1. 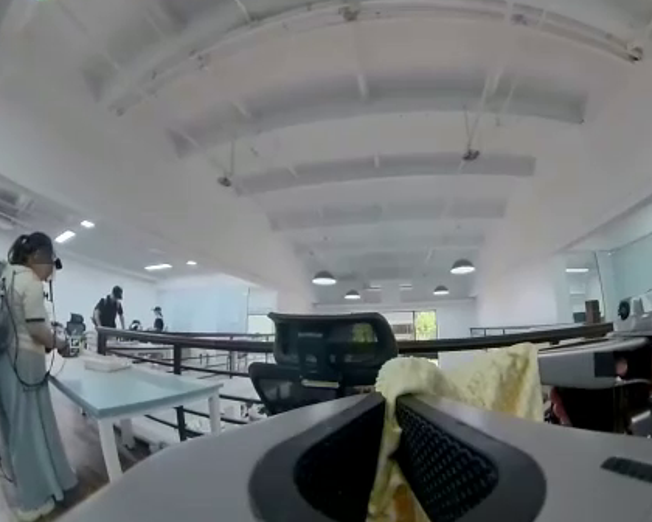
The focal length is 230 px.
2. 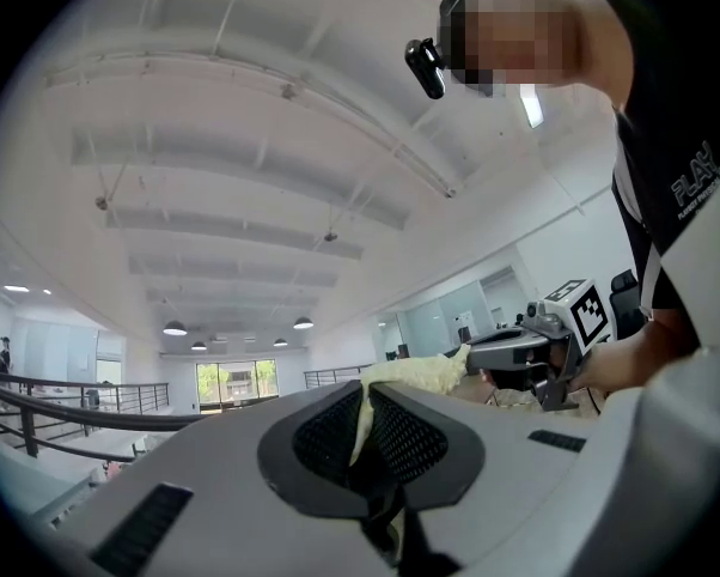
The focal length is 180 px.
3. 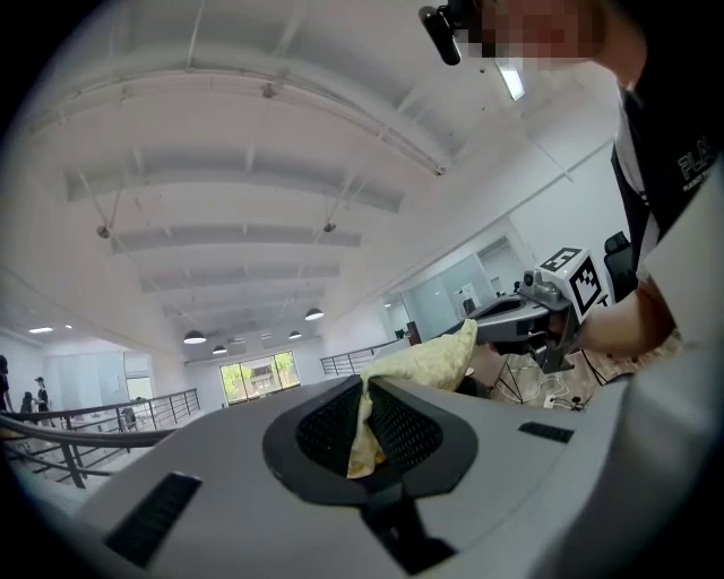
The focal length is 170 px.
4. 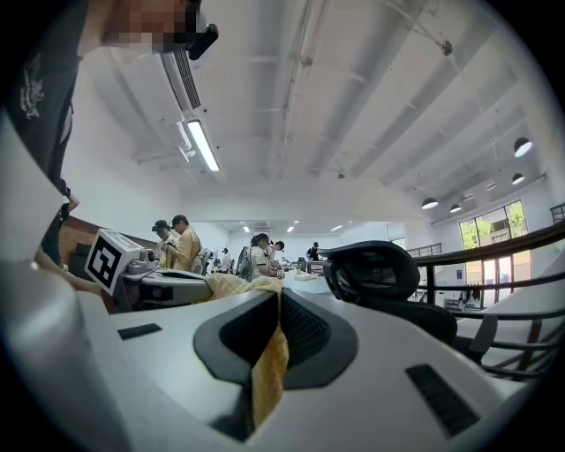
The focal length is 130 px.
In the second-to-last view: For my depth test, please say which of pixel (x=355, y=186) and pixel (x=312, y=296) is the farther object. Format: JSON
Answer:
{"result": "pixel (x=312, y=296)"}
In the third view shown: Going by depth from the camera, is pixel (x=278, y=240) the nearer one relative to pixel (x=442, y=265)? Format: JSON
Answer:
{"result": true}
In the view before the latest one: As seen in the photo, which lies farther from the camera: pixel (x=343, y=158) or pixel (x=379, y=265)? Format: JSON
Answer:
{"result": "pixel (x=379, y=265)"}
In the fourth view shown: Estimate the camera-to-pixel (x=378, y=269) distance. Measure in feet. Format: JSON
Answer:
{"result_ft": 0.9}
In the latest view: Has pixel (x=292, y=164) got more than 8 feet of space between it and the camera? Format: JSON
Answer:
{"result": true}
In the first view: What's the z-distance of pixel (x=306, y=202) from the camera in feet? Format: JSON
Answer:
{"result_ft": 17.7}
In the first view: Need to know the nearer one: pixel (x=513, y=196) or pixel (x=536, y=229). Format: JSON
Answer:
{"result": "pixel (x=536, y=229)"}
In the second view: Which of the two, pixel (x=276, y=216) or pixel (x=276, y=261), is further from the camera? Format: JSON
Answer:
{"result": "pixel (x=276, y=261)"}
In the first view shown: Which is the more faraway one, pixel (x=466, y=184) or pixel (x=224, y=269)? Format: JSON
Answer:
{"result": "pixel (x=224, y=269)"}
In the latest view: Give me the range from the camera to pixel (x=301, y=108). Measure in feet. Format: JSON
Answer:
{"result_ft": 6.8}
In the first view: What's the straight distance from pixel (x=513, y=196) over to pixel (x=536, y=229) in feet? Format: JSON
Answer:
{"result_ft": 3.8}
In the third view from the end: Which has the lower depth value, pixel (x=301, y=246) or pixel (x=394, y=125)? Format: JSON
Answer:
{"result": "pixel (x=394, y=125)"}
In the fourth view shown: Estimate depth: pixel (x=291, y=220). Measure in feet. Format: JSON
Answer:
{"result_ft": 13.2}
